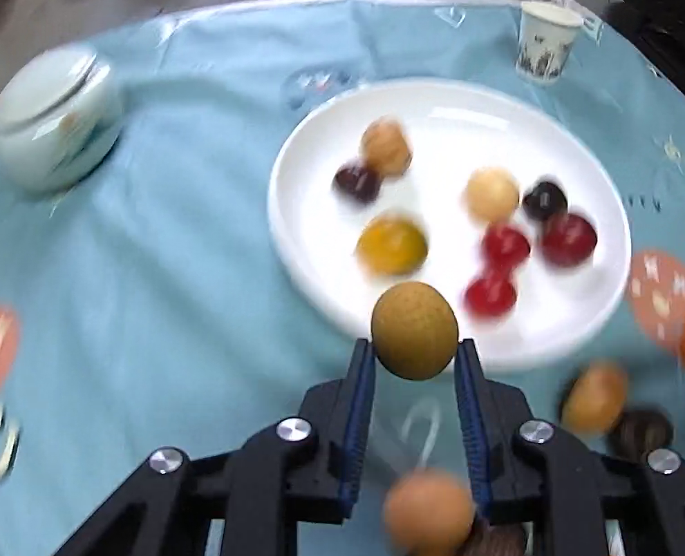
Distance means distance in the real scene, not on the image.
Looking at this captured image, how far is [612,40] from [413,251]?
516 mm

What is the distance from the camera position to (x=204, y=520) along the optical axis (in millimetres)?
73

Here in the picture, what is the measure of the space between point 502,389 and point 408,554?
147 millimetres

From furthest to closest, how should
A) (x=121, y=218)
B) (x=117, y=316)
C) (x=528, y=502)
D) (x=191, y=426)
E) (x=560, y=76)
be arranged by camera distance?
1. (x=560, y=76)
2. (x=121, y=218)
3. (x=117, y=316)
4. (x=191, y=426)
5. (x=528, y=502)

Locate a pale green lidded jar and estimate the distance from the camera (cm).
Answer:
[57, 129], 26.1 cm

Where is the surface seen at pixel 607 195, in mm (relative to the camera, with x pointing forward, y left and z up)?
(273, -200, 61)

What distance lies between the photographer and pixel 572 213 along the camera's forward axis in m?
0.245

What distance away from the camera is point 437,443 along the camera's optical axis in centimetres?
21.6

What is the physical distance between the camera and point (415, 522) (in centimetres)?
17.3

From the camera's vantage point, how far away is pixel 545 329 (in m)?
0.239

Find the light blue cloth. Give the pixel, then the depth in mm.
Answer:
[137,302], 256 mm

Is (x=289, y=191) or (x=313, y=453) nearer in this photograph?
(x=313, y=453)

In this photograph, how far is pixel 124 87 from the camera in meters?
0.361

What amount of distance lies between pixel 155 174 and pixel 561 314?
31.7 centimetres

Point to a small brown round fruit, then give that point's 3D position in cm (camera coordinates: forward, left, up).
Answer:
[415,331], at (12.2, -2.1, -1.6)

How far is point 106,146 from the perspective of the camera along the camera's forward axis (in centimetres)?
31.4

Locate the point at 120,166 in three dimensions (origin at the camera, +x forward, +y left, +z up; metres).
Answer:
(0.318, 0.193, 0.089)

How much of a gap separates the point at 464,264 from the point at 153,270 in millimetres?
208

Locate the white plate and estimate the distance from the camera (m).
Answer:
[310, 136], 0.298 m

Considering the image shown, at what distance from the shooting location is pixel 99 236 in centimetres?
28.1

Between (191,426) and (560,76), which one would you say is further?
(560,76)

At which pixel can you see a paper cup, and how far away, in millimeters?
[548, 43], 349 millimeters
